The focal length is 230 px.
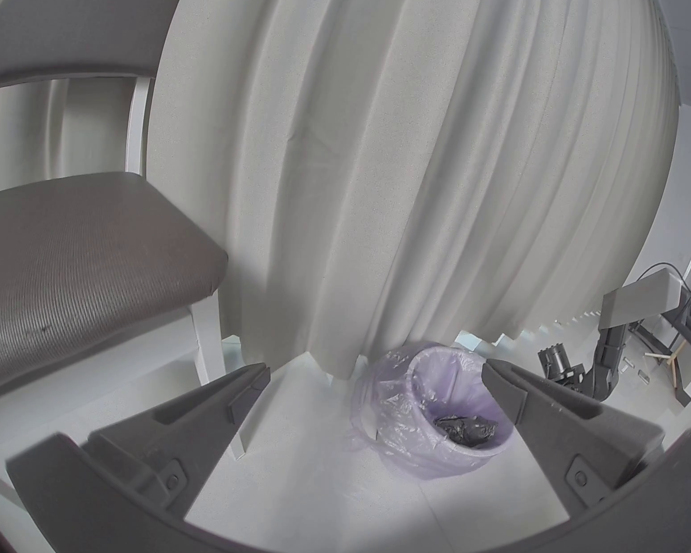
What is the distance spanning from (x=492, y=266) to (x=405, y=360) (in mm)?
420

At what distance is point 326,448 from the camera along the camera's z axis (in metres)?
0.441

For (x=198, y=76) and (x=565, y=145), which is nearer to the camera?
(x=198, y=76)

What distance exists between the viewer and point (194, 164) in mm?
322

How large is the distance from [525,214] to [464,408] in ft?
1.757

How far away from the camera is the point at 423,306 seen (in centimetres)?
51.9

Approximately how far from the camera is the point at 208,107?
281 mm

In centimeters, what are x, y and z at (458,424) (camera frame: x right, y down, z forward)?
(21.2, 29.5, 38.0)

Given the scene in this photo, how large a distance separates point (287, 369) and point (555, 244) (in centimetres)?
92.1

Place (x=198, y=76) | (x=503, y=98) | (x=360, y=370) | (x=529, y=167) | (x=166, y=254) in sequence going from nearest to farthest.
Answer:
(x=166, y=254), (x=198, y=76), (x=503, y=98), (x=529, y=167), (x=360, y=370)

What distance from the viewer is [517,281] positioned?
683 mm

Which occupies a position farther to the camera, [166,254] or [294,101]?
[294,101]

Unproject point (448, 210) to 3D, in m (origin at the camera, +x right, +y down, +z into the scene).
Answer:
(0.193, -0.121, 0.393)

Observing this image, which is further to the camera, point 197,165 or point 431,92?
point 197,165

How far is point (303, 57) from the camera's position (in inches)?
8.47

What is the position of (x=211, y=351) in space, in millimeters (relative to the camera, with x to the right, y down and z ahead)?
(-133, 76, 212)

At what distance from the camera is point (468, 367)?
17.20 inches

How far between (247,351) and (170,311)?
1.308 ft

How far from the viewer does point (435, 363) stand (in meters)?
0.444

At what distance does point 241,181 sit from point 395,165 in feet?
0.877

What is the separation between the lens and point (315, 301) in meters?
0.542

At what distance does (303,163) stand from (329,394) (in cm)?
52.6

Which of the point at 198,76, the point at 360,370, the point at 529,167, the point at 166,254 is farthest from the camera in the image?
the point at 360,370
